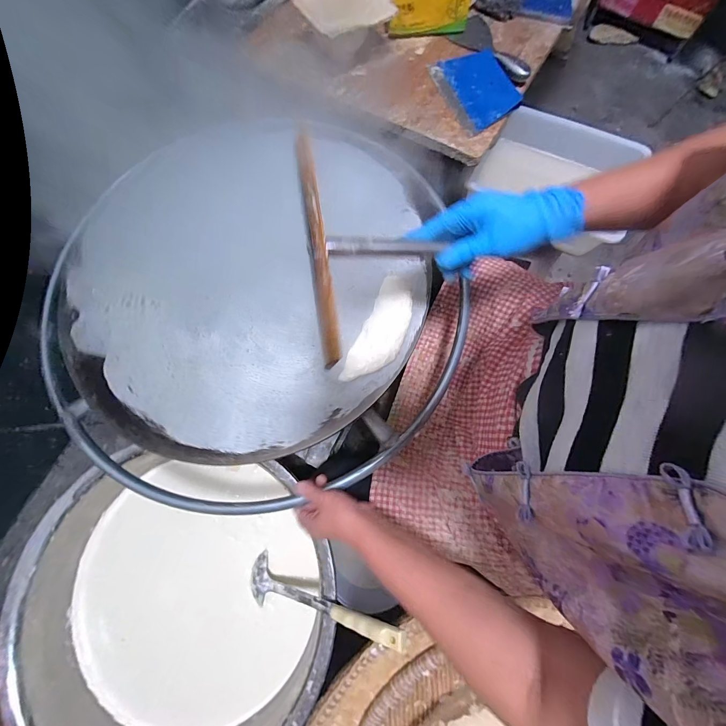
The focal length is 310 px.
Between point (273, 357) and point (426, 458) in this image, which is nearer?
point (273, 357)

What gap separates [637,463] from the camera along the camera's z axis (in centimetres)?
18.8

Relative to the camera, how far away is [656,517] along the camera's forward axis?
0.168 m

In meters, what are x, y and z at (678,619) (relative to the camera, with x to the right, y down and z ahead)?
(0.164, 0.133, 0.163)

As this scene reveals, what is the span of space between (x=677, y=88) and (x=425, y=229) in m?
1.753

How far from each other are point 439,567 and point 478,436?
0.188 m

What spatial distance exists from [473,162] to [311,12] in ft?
1.314

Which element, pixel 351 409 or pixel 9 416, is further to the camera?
pixel 9 416

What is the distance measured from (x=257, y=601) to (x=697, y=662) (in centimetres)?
65.0

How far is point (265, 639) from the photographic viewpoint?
578 millimetres

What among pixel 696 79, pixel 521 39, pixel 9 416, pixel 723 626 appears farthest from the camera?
pixel 696 79

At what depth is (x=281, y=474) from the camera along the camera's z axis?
0.573m

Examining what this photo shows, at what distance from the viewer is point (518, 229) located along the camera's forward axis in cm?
32.1

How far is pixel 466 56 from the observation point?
2.047ft

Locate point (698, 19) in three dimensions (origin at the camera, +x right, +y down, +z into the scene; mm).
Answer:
(1246, -1274, 1163)

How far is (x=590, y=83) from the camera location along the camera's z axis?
4.649ft

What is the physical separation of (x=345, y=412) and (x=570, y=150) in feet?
3.040

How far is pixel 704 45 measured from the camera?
1.247m

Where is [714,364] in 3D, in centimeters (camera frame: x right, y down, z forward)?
(18.7, 0.1, 16.7)

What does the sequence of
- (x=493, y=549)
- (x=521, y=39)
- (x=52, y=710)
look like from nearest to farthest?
(x=493, y=549)
(x=52, y=710)
(x=521, y=39)

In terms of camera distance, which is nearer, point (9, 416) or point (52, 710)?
point (52, 710)

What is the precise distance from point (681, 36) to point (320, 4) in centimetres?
159.9

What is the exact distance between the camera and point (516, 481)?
243 millimetres
